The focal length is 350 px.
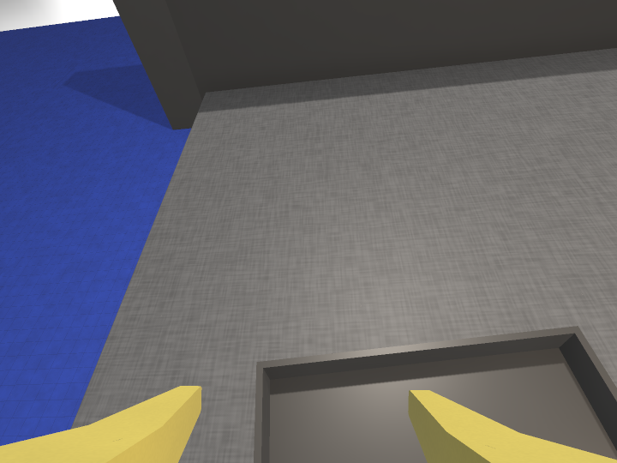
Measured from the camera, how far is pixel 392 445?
22.8 cm

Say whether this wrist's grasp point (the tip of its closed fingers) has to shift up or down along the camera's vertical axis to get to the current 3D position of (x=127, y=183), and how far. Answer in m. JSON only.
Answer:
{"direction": "up", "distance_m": 0.319}

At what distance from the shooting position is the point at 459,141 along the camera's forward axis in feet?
1.419

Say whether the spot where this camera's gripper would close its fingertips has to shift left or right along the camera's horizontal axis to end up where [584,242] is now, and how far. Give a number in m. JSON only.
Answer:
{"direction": "right", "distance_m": 0.254}

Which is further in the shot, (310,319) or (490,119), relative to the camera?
(490,119)

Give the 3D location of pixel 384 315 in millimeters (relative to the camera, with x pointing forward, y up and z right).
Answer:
(291, -71, 64)

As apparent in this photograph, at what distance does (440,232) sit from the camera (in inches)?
13.46

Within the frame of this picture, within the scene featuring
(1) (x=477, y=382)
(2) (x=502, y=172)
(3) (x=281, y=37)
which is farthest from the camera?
(3) (x=281, y=37)

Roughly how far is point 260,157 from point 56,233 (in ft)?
5.626

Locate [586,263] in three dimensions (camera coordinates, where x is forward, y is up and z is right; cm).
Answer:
(30.2, -2.8, 24.3)

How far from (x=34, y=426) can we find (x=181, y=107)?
1699 mm

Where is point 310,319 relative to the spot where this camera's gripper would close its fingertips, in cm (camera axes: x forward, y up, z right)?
(18.0, -1.9, 0.3)

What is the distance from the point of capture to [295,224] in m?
0.371

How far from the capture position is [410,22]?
1.685 feet

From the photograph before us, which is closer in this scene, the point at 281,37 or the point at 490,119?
the point at 490,119

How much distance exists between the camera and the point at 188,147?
1.608 ft

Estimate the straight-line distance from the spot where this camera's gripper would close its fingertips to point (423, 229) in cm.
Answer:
26.5

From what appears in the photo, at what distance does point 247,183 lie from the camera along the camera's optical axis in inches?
16.74

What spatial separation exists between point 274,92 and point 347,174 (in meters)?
0.246

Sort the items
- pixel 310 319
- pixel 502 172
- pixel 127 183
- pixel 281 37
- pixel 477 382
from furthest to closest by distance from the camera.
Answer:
pixel 127 183
pixel 281 37
pixel 502 172
pixel 310 319
pixel 477 382

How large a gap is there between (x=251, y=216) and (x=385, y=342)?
19.7 centimetres

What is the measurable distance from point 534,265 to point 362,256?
0.151 metres

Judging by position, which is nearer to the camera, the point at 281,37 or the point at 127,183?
the point at 281,37

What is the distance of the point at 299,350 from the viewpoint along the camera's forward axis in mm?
280

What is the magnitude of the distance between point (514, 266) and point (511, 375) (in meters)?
0.102

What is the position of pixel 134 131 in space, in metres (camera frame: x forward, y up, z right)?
(2.261, 0.654, -1.142)

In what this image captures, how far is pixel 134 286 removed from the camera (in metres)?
0.341
